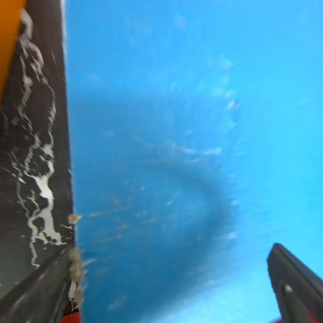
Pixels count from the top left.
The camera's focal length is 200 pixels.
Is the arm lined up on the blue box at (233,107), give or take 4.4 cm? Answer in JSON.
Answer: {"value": false}
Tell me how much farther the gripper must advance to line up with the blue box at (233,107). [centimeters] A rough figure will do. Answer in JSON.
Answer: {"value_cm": 6}
